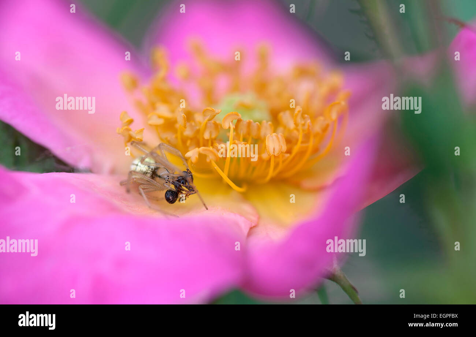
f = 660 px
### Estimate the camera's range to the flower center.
67 mm

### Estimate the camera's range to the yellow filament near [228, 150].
62 mm

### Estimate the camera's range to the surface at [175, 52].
92 mm

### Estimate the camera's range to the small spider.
62 mm

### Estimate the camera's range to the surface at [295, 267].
49 mm

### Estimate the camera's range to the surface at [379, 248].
56 mm

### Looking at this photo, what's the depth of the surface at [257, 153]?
64 mm

